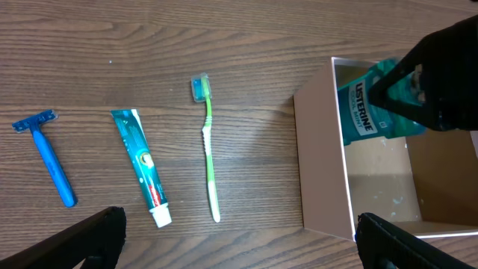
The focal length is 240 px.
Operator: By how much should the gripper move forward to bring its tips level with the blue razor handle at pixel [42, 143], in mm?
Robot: ~157 millimetres
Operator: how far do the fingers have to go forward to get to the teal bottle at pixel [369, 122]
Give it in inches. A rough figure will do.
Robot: ~6 inches
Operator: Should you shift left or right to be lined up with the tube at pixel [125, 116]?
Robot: left
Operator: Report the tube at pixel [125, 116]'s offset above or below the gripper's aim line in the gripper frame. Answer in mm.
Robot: down by 34 millimetres
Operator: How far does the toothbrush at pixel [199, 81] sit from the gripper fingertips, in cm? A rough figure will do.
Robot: ~25 centimetres
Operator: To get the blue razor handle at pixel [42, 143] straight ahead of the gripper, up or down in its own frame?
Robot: down
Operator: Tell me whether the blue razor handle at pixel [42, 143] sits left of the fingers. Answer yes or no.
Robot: yes
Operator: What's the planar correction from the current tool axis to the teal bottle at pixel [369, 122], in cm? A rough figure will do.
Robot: right by 13 centimetres and down by 2 centimetres
